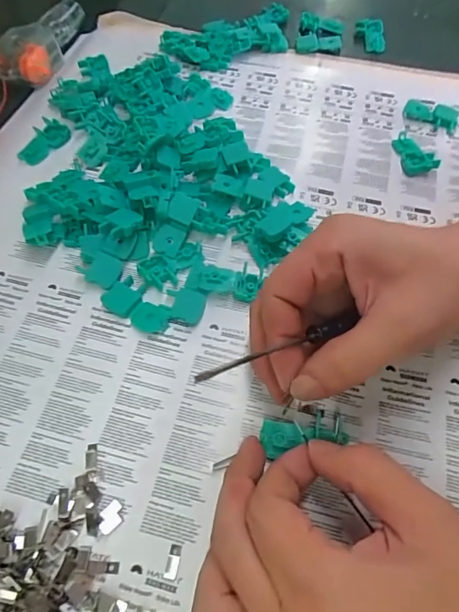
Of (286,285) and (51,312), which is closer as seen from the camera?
(286,285)

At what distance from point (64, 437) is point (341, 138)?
0.297 meters

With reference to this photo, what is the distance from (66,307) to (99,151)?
133 millimetres

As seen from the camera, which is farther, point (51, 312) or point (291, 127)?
point (291, 127)

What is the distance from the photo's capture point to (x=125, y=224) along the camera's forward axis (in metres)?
0.276

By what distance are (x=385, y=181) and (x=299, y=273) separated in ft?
0.556

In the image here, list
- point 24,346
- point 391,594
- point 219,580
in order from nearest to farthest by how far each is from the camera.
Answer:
point 391,594 < point 219,580 < point 24,346

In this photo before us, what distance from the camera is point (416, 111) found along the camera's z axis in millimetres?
372

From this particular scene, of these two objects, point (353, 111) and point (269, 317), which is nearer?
point (269, 317)

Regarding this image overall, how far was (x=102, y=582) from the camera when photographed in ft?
0.648

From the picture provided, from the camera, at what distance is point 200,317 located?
26.9 cm

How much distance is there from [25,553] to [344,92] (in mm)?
401

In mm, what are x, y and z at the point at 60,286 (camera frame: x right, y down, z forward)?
(-106, -12, 279)

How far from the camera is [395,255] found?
0.201m

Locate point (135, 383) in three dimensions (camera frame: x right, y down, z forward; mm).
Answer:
(-52, 43, 247)

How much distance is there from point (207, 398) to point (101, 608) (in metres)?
0.105

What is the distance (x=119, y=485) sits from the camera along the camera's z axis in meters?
0.219

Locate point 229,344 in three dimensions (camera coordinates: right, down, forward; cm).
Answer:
(0.0, 2.3, 26.2)

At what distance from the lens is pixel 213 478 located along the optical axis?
0.723 feet

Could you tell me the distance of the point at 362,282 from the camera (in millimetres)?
206

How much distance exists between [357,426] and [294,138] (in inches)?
9.23

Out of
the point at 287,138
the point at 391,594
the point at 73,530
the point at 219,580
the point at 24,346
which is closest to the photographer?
the point at 391,594

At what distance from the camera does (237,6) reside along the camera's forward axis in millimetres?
491
